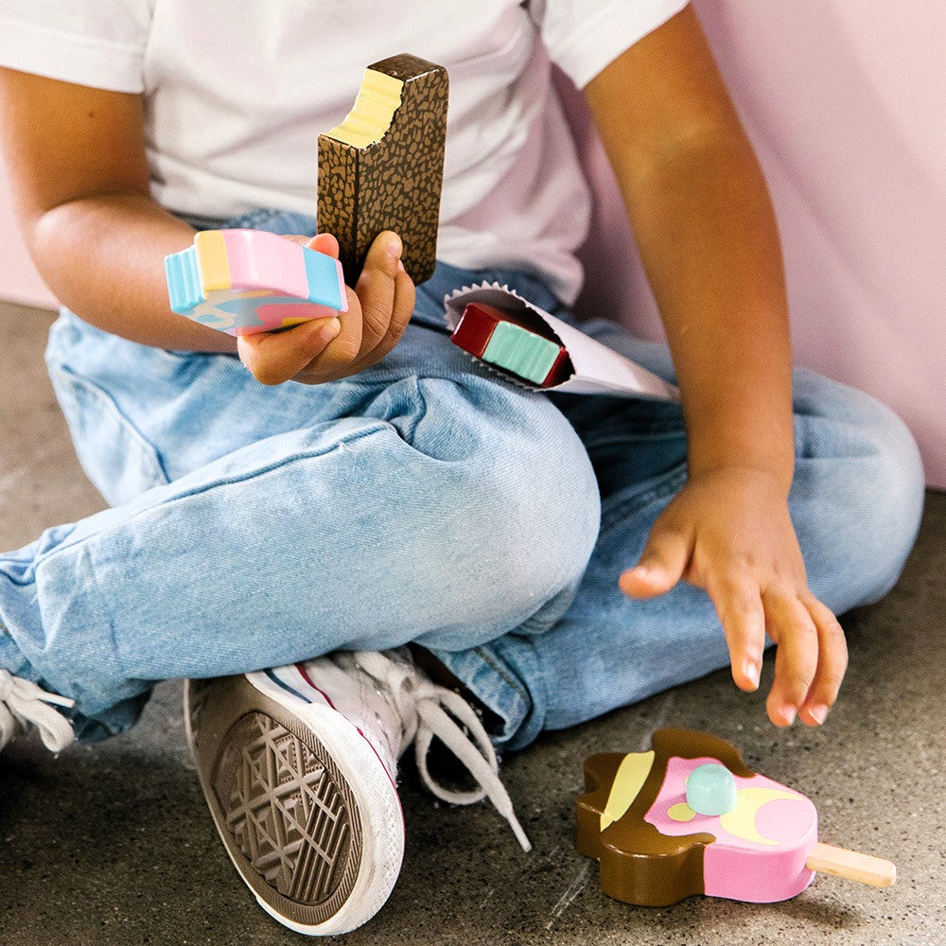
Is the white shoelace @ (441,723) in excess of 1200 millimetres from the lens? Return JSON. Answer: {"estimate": false}
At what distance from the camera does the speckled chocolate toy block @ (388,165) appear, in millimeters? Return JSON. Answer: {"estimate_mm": 747}
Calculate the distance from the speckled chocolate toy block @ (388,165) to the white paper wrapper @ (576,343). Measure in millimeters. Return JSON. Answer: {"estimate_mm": 140}
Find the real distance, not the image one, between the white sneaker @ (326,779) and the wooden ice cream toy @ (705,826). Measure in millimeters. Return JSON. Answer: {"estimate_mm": 159}
